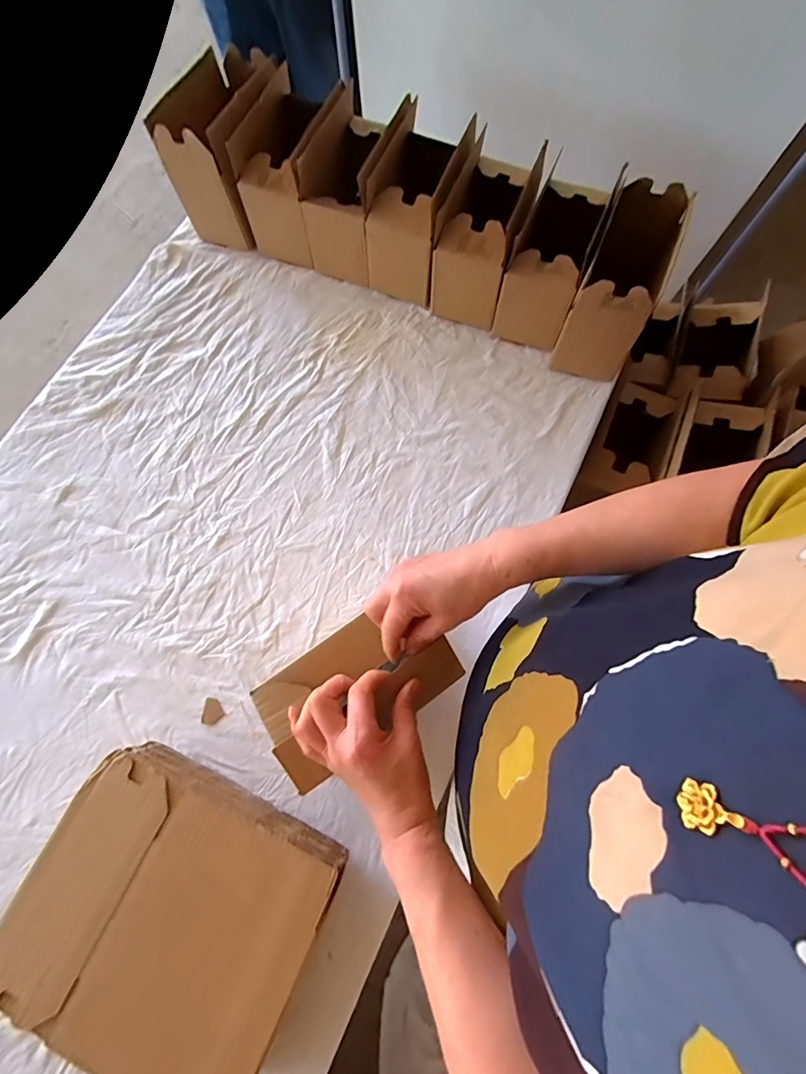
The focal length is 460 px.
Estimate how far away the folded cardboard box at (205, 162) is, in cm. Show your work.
Opposite edges: (234, 50), (211, 244)
Real size ≈ 33.1 cm
Apparent size = √((234 − 211)² + (244 − 50)²) = 195 px
Distance from the camera = focal length × real size ÷ apparent size = 460 × 33.1 ÷ 195 = 78.1 cm
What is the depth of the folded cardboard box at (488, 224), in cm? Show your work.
Opposite edges: (545, 141), (481, 329)
Real size ≈ 32.3 cm
Apparent size = √((545 − 481)² + (329 − 141)²) = 199 px
Distance from the camera = focal length × real size ÷ apparent size = 460 × 32.3 ÷ 199 = 74.7 cm
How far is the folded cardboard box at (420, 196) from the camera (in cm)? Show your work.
Opposite edges: (473, 115), (419, 305)
Real size ≈ 32.1 cm
Apparent size = √((473 − 419)² + (305 − 115)²) = 198 px
Distance from the camera = focal length × real size ÷ apparent size = 460 × 32.1 ÷ 198 = 74.6 cm
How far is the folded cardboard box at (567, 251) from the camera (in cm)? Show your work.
Opposite edges: (623, 168), (545, 351)
Real size ≈ 32.1 cm
Apparent size = √((623 − 545)² + (351 − 168)²) = 199 px
Distance from the camera = focal length × real size ÷ apparent size = 460 × 32.1 ÷ 199 = 74.2 cm
